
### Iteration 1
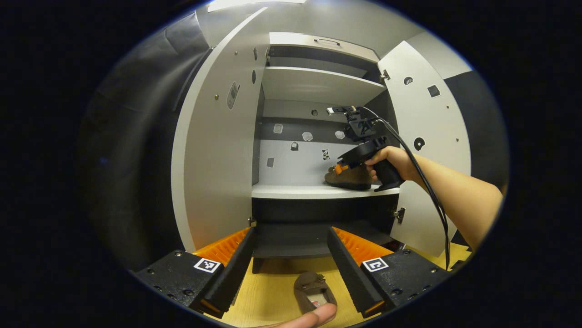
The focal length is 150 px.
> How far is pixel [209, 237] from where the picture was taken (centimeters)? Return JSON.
{"result_cm": 11.7}

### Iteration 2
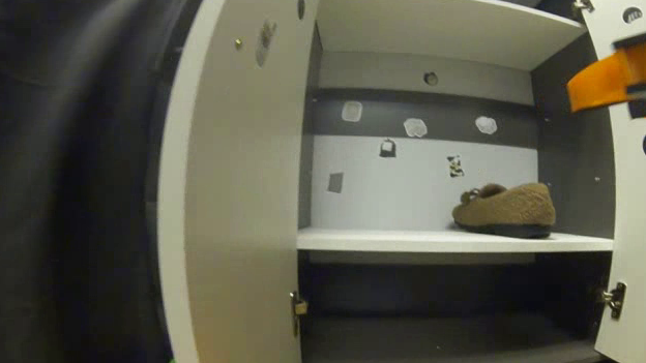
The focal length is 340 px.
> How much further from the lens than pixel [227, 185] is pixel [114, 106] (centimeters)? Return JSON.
{"result_cm": 39.4}

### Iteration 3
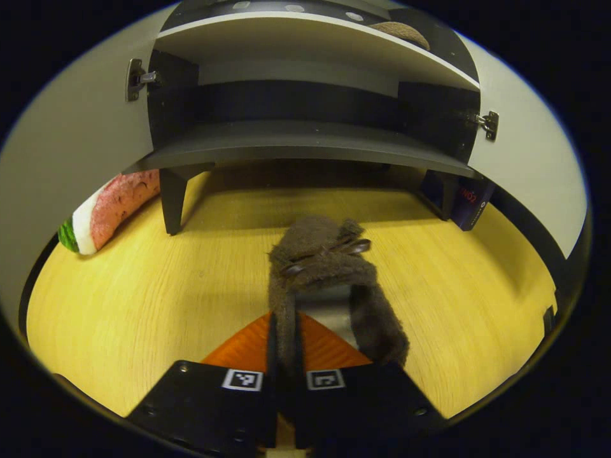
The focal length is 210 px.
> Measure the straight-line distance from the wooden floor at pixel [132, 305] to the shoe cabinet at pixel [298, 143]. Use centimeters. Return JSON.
{"result_cm": 27.3}
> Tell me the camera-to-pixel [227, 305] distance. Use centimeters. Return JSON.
{"result_cm": 17.2}
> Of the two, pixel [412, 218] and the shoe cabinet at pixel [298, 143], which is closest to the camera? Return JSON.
{"result": "shoe cabinet at pixel [298, 143]"}
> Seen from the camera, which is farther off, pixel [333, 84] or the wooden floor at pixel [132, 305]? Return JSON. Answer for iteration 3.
{"result": "pixel [333, 84]"}
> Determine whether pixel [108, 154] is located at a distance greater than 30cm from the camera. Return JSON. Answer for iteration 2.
{"result": true}
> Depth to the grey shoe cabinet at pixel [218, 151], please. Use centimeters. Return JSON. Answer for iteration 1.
{"result_cm": 15.2}
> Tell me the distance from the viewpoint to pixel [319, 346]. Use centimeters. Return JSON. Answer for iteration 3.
{"result_cm": 9.5}
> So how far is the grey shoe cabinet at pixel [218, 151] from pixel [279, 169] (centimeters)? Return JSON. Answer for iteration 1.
{"result_cm": 43.8}
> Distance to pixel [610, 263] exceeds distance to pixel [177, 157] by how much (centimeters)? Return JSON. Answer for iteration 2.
{"result_cm": 18.6}
